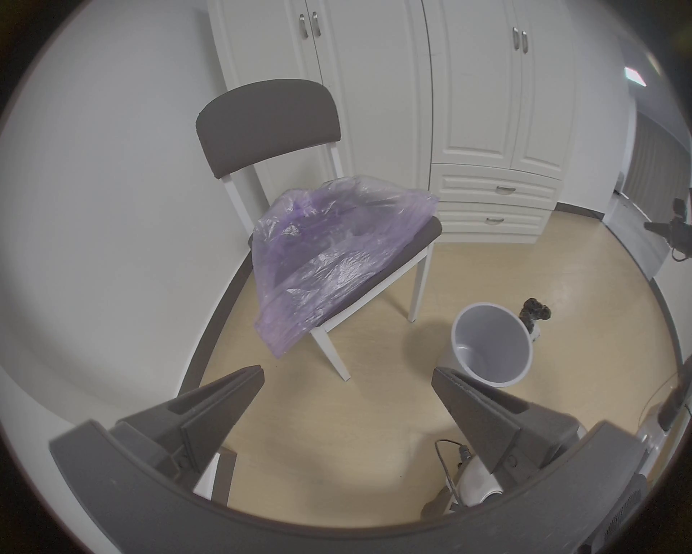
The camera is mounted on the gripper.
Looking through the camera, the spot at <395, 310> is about 75 centimetres away.
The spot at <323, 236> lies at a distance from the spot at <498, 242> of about 112 centimetres.
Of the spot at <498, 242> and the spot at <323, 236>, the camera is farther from the spot at <498, 242>.
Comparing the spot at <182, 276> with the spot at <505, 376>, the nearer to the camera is the spot at <505, 376>.
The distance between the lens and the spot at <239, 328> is 79 centimetres.
